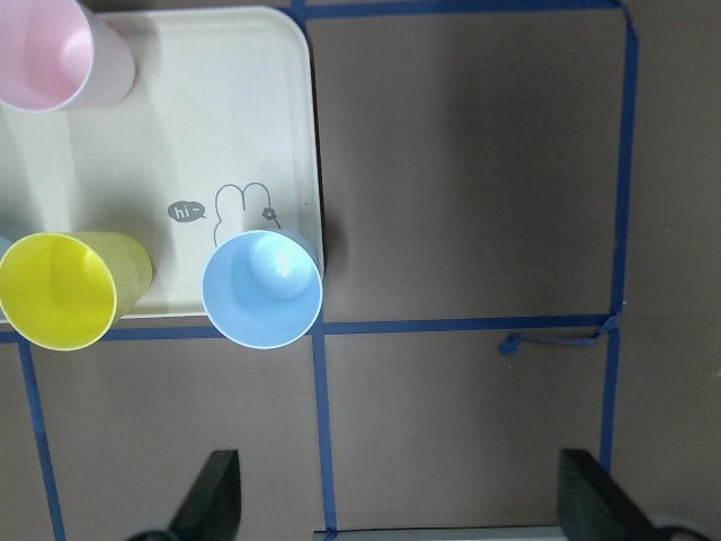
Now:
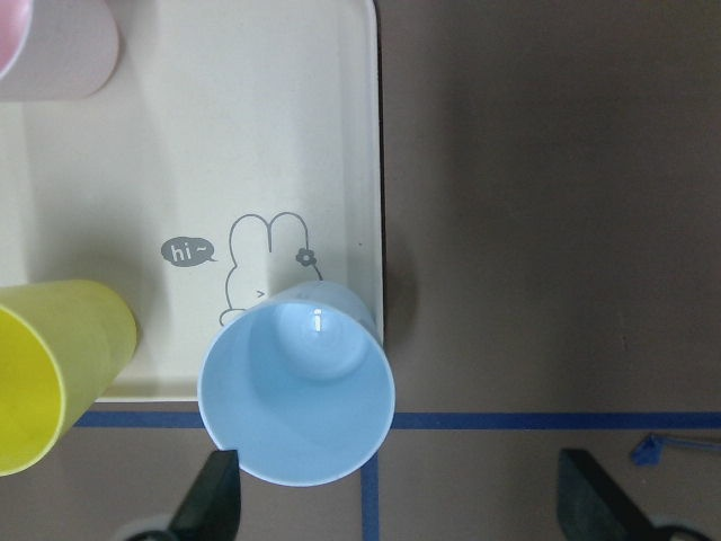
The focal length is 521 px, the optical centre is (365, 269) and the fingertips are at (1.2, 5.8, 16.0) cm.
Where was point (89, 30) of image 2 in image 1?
[120, 64]
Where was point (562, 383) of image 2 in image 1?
[449, 298]
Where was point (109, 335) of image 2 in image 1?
[137, 265]
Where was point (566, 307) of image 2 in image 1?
[449, 245]
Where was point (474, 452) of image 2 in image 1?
[393, 348]
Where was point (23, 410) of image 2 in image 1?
[80, 317]
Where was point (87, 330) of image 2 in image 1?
[124, 260]
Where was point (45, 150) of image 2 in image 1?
[84, 142]
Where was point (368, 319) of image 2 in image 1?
[311, 250]
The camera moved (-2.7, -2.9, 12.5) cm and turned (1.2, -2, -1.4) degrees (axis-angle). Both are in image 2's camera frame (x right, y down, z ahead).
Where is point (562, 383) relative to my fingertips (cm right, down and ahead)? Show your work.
Match in image 1: (449, 298)
Lens distortion: small
Corrected for the turn = (449, 298) rotated by (-1.2, 2, 1.4) degrees = (467, 311)
Shift in x = 467 - 562 = -95 px
Pixels from centre = 467 - 365 = 102 px
Depth = (focal length · move right - pixels from centre · move ahead) / shift = (521 · (-2.7) - 102 · 12.5) / (-95) = (-1406.7 - 1275) / (-95) = -2681.7 / (-95) = 28.2 cm
Right of the camera = (x - centre x) · depth / focal length = (562 - 365) · 28.2 / 521 = 10.7 cm
Down from the camera = (y - centre y) · depth / focal length = (383 - 269) · 28.2 / 521 = 6.2 cm
Offset = (right, down, depth) - fingertips = (10.7, 6.2, 28.2) - (1.2, 5.8, 16.0) = (9.5, 0.4, 12.2) cm
Would the fingertips close on that exact spot? no
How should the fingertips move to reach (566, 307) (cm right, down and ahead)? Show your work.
Match in image 1: (449, 245)
Lens distortion: small
Corrected for the turn = (449, 245) rotated by (-1.2, 2, 1.4) degrees = (468, 258)
Shift in x = 468 - 566 = -98 px
Pixels from centre = 468 - 365 = 103 px
Depth = (focal length · move right - pixels from centre · move ahead) / shift = (521 · (-2.7) - 103 · 12.5) / (-98) = (-1406.7 - 1287.5) / (-98) = -2694.2 / (-98) = 27.5 cm
Right of the camera = (x - centre x) · depth / focal length = (566 - 365) · 27.5 / 521 = 10.6 cm
Down from the camera = (y - centre y) · depth / focal length = (307 - 269) · 27.5 / 521 = 2.0 cm
Offset = (right, down, depth) - fingertips = (10.6, 2.0, 27.5) - (1.2, 5.8, 16.0) = (9.4, -3.8, 11.5) cm
Would the fingertips close on that exact spot? no
